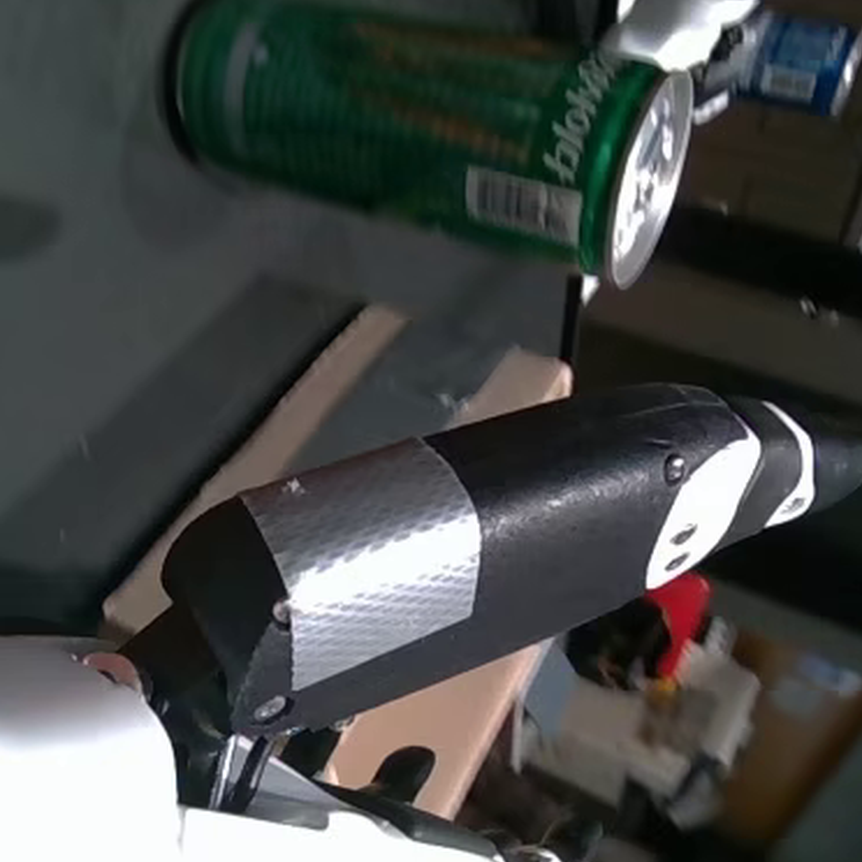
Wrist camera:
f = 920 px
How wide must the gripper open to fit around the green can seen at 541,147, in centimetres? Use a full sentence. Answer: Edge to edge, the green can seen at 541,147 spans 4.6 centimetres.
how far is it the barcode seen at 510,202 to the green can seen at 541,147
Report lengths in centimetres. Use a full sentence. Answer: Between the barcode seen at 510,202 and the green can seen at 541,147, the distance is 1.5 centimetres.
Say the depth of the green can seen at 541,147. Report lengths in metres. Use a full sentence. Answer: Seen from the camera, the green can seen at 541,147 lies at a depth of 0.206 metres.
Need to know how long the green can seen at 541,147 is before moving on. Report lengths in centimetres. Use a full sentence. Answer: The true length of the green can seen at 541,147, not its pixel size, is 13.6 centimetres.
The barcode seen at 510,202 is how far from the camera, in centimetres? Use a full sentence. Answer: Looking through the camera, the barcode seen at 510,202 is about 21.5 centimetres away.
